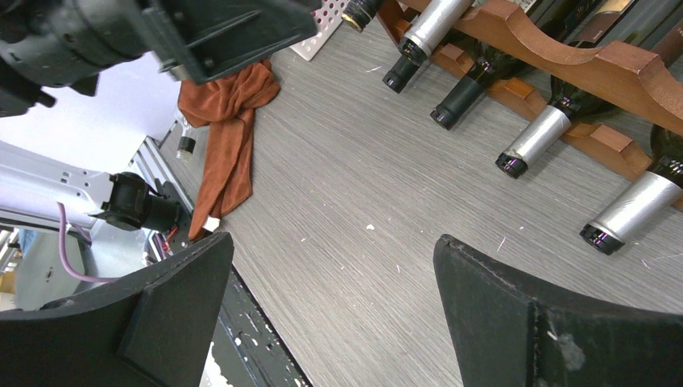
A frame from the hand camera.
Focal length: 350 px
(1) Between the surface at (x=495, y=244) and the surface at (x=291, y=95), which is further from where the shot was taken?
Solution: the surface at (x=291, y=95)
(2) Between the surface at (x=185, y=136) and the surface at (x=399, y=187), which is further from where the shot was taken?
Solution: the surface at (x=185, y=136)
(3) Between the surface at (x=655, y=52) and the surface at (x=364, y=280), which is further from where the shot was taken?
Solution: the surface at (x=364, y=280)
(4) How far back from the lens is the surface at (x=398, y=347)? Roughly is fine.
Solution: approx. 0.38m
